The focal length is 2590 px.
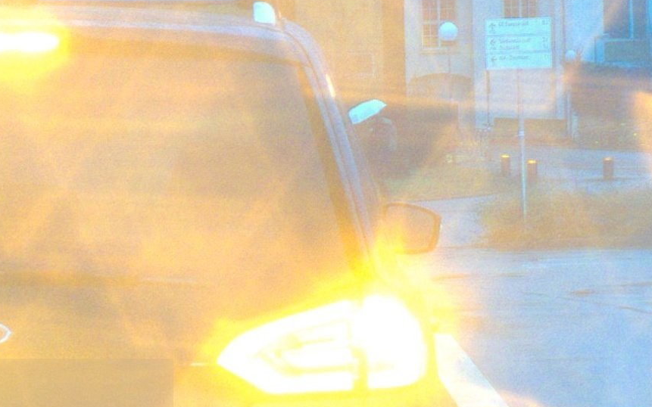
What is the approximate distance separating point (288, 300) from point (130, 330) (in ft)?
0.97

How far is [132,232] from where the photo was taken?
475cm

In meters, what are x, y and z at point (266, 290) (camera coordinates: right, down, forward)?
(-0.11, 0.16, 4.78)

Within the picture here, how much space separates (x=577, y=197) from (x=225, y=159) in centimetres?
817

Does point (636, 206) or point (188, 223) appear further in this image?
point (636, 206)

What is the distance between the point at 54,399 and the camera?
471cm

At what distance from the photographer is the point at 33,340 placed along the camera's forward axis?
4.74 m

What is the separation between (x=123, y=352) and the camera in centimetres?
473

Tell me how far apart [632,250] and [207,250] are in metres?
8.14

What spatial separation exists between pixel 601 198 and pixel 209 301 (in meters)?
7.97

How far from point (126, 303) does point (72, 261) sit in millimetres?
127

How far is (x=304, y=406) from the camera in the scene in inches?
189

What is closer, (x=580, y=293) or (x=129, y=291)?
(x=129, y=291)

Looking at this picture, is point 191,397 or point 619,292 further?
point 619,292

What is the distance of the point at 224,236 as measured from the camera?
4754mm

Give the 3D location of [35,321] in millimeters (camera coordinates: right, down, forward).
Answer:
(-528, 213, 4712)

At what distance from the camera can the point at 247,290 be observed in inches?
188

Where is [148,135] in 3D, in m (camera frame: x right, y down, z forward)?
(-0.33, -0.13, 4.79)

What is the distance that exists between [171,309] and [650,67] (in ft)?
27.1

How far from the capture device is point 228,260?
479cm

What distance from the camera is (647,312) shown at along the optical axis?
12.7 meters
